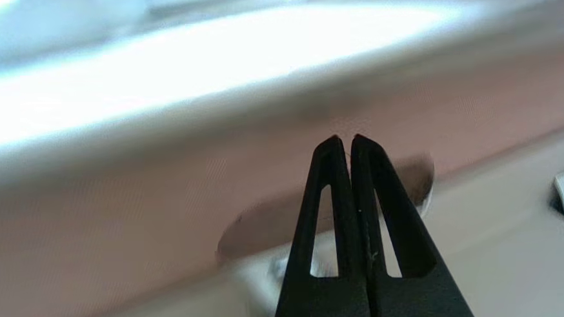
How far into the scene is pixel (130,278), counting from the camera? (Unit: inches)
Approx. 10.8 in
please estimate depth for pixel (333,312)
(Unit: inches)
Approx. 3.0 in
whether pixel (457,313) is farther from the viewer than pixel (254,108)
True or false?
False
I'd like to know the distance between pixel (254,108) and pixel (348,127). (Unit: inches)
Approx. 3.0 in
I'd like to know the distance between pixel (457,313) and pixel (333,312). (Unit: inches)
Approx. 0.9 in
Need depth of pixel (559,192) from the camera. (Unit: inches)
Approx. 15.2 in
